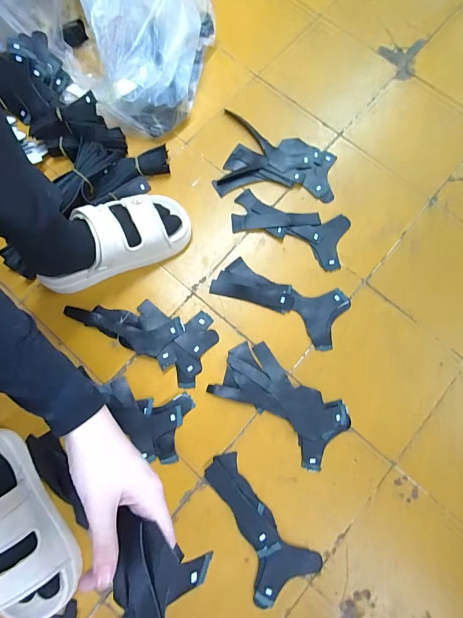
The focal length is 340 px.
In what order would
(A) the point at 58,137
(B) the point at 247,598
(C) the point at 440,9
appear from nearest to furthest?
(B) the point at 247,598 < (A) the point at 58,137 < (C) the point at 440,9

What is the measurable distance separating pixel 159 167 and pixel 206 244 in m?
0.158

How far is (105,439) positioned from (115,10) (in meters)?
0.584

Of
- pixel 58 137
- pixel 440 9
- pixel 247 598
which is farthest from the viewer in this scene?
pixel 440 9

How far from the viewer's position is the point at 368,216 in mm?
583

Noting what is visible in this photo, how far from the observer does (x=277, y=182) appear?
0.598 meters

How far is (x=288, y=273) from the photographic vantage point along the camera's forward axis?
56.5 centimetres

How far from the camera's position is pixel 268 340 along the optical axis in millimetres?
544

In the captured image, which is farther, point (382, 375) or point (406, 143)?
point (406, 143)

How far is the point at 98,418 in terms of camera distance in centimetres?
28.7

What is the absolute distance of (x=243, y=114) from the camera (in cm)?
62.3

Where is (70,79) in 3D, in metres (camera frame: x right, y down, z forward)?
(-0.288, -0.412, 0.616)

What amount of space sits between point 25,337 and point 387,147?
0.639 metres

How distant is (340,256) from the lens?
57.5 centimetres

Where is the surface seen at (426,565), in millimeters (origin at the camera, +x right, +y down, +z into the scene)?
(271, 355, 475)

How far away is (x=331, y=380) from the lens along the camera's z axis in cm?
52.6

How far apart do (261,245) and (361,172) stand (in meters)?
0.223

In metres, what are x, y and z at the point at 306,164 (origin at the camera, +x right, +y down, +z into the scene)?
(0.131, -0.252, 0.600)

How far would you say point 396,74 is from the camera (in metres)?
0.638

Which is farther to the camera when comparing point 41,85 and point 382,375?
point 41,85

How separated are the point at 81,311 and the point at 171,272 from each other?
0.156 meters

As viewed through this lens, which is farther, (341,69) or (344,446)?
(341,69)

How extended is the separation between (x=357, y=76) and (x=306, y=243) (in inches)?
13.67
